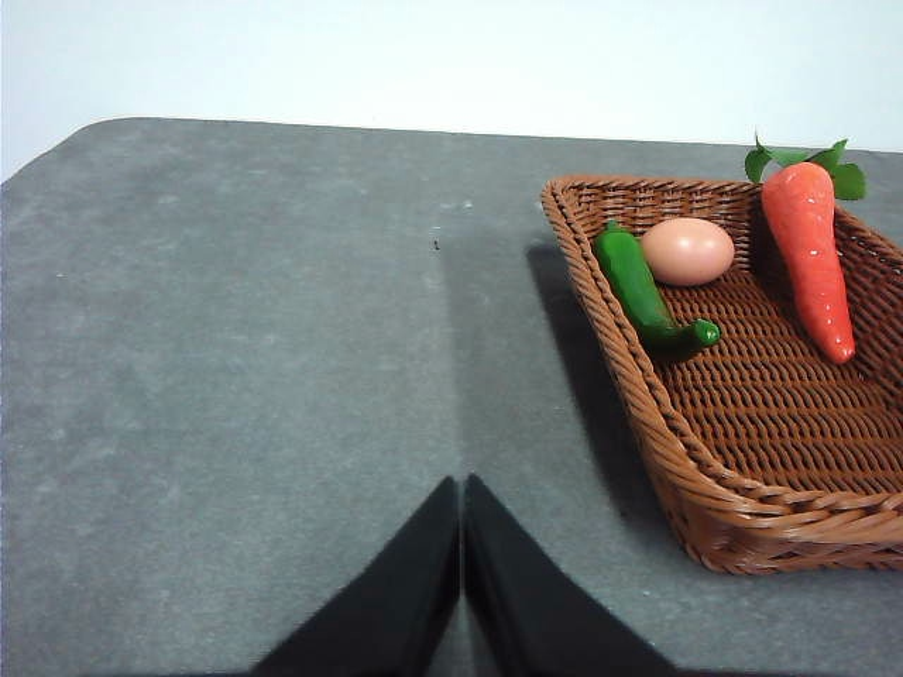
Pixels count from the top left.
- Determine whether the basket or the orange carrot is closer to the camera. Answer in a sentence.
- The closer one is the basket.
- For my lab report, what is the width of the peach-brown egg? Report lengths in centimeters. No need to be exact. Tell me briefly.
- 6 cm
